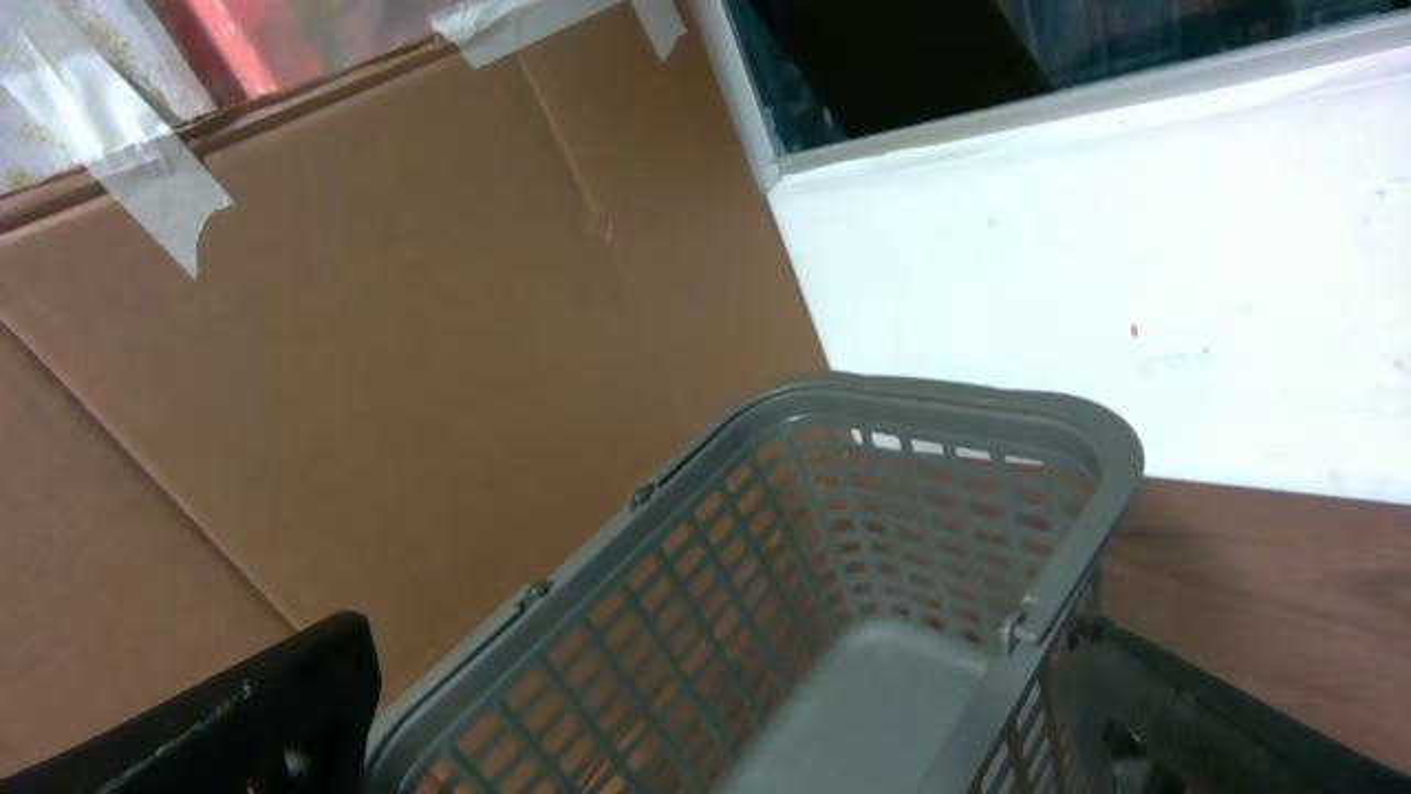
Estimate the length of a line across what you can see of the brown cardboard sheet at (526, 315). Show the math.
Real span ≈ 58.9 cm
Edges: (158, 482), (763, 209)
Span in pixels = √((763 - 158)² + (482 - 209)²) = 664 px
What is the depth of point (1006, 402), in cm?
44.1
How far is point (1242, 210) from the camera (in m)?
0.540
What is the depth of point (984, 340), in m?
0.739
